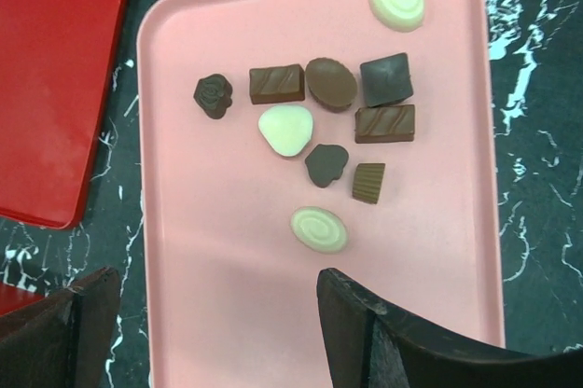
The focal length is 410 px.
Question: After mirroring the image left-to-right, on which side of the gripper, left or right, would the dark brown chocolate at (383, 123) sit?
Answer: Left

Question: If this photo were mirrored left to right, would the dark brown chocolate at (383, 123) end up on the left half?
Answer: Yes

